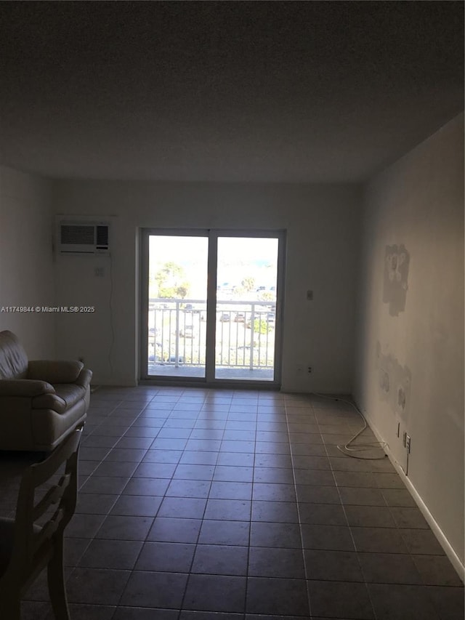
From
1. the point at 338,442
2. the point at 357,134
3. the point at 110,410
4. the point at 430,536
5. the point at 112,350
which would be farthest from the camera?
the point at 112,350

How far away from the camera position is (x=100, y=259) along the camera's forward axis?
598 cm

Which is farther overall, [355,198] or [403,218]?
[355,198]

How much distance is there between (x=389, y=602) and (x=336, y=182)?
427cm

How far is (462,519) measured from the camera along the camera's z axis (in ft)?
8.11

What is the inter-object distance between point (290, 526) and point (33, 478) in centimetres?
178

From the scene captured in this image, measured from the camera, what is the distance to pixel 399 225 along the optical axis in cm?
393

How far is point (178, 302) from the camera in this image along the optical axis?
20.4ft

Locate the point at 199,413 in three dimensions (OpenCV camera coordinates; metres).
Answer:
(-0.34, 1.07, 5.06)

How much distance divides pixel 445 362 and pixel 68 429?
2.91 metres

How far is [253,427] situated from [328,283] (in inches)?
81.7

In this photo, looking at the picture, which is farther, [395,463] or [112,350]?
[112,350]

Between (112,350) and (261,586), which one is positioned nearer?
(261,586)

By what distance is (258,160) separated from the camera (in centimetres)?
430

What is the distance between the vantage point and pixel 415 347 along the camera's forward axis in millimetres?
3416

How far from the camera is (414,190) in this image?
11.7 feet

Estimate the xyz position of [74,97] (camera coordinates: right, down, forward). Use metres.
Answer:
(-0.87, -1.17, 2.70)

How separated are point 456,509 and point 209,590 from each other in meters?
1.32

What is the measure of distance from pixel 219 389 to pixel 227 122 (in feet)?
11.9

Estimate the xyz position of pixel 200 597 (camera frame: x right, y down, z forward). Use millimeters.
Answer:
(-149, 1325, 2268)

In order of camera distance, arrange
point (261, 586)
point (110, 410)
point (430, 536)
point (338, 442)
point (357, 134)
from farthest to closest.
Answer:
point (110, 410)
point (338, 442)
point (357, 134)
point (430, 536)
point (261, 586)

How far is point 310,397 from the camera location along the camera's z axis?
18.9 feet

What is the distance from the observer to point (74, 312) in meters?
6.07
